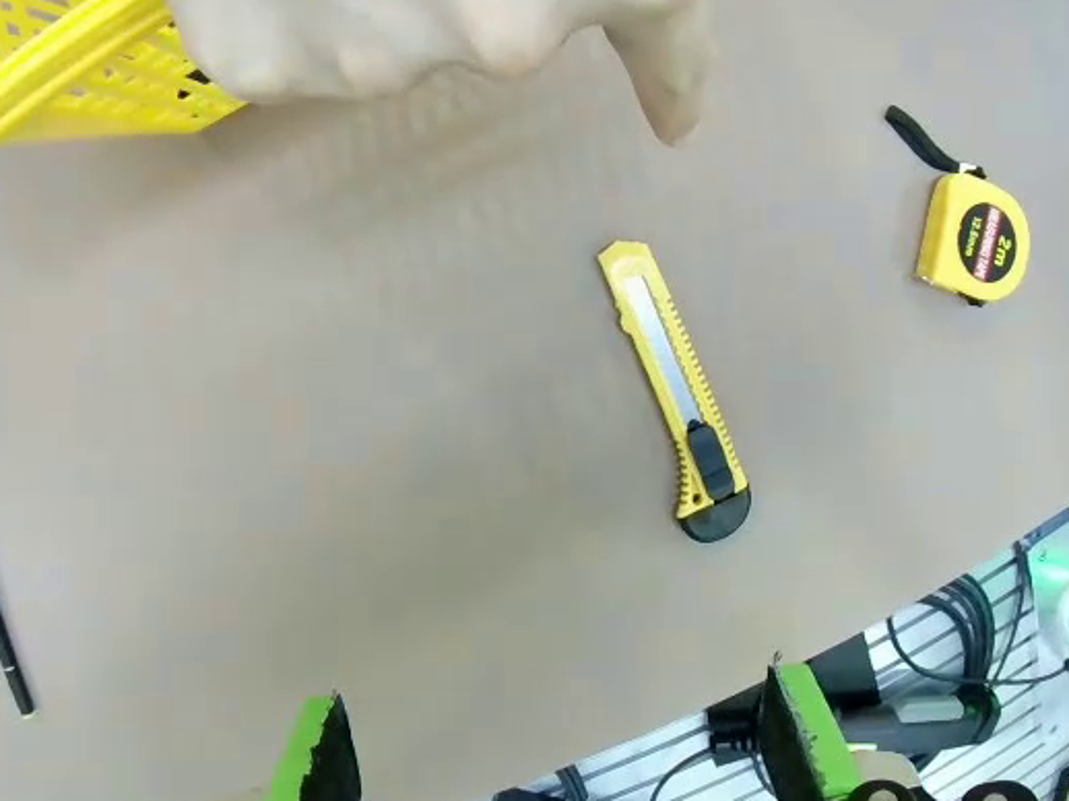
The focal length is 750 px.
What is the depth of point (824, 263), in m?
0.32
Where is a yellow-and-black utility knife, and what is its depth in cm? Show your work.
Position in the image: (713, 486)
Edge pixels: (634, 243), (724, 537)
Span in pixels = √((724 − 634)² + (537 − 243)²) = 307 px
True span ≈ 14.2 cm
Distance = focal length × true span / span in pixels = 750 × 14.2 / 307 = 34.7 cm
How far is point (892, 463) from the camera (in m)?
0.34
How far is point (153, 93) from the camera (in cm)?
20.5
